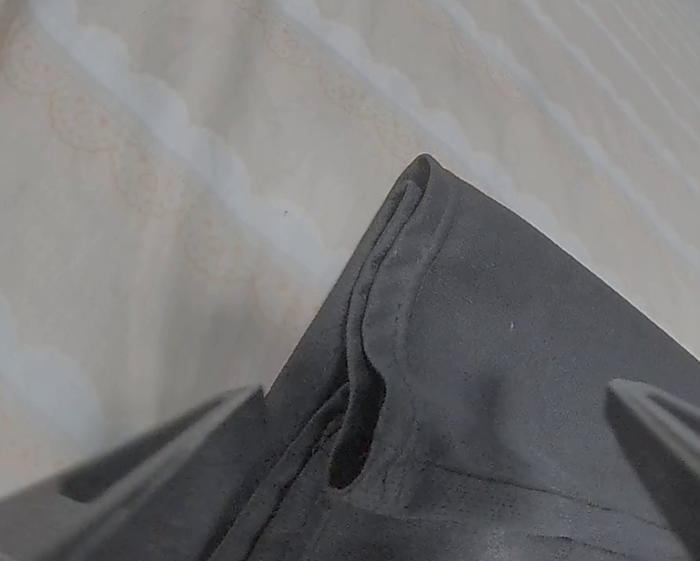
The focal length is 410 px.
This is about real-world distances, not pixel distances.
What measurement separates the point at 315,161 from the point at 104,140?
6.4 cm

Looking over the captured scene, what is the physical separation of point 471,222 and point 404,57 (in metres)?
0.080

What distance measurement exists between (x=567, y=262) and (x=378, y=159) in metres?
0.091

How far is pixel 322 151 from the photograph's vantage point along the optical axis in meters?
0.132

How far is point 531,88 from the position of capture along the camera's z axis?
190 millimetres

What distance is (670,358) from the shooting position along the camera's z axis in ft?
0.568

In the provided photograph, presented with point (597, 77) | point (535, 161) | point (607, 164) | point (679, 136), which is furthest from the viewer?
point (679, 136)

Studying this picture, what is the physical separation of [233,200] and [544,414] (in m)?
0.128

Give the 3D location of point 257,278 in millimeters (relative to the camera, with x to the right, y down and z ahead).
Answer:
(-26, 0, 116)

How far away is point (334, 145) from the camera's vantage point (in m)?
0.135

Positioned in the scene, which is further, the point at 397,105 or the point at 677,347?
the point at 677,347

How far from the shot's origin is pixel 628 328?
0.536 ft

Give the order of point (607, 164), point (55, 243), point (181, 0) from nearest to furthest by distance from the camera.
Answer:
point (55, 243) → point (181, 0) → point (607, 164)

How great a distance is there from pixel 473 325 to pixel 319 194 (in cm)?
6.7

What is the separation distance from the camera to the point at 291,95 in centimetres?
13.1

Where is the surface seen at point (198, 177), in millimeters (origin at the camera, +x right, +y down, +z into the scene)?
(-44, -28, 114)

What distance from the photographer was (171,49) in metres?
0.116

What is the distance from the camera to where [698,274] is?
0.732 feet

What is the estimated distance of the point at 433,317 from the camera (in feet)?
0.426

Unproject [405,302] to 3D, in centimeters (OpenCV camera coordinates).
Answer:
(1.7, 0.7, 12.7)

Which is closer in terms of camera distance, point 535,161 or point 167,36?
point 167,36

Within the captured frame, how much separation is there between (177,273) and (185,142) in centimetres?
3.8

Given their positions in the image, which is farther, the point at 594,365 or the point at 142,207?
the point at 594,365
